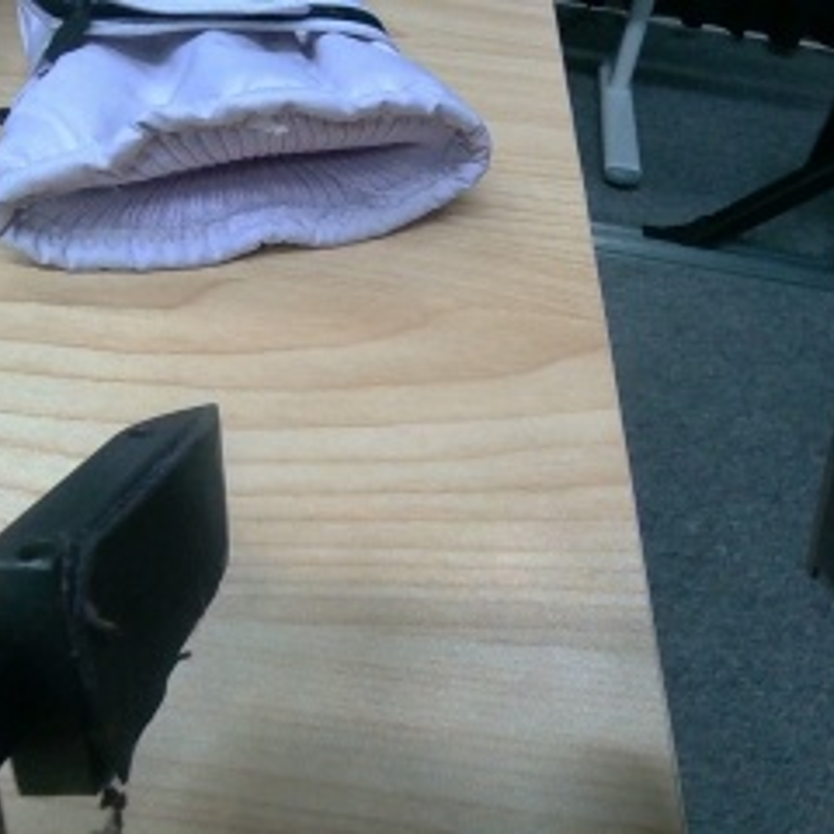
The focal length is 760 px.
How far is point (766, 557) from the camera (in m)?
0.913
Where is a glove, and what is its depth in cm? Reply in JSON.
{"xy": [227, 126], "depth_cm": 16.3}
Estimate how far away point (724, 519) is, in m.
0.941
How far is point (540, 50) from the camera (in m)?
0.296
